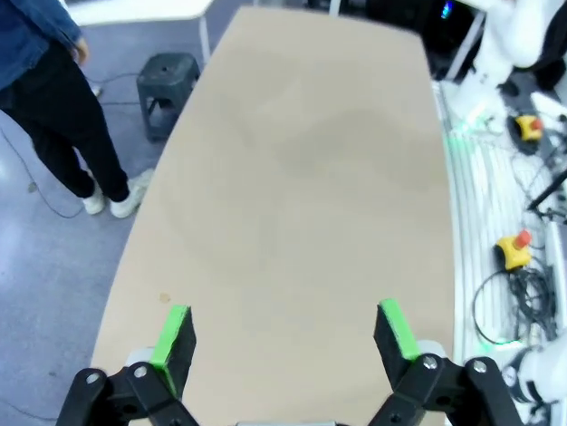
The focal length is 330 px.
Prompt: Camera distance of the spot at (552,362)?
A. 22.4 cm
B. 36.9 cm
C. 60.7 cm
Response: B

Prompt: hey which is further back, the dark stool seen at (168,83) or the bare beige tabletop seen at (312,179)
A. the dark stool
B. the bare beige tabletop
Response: A

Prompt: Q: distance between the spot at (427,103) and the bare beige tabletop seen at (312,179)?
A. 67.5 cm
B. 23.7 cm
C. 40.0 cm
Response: C

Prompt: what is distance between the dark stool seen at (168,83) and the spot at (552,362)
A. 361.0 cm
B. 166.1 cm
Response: B

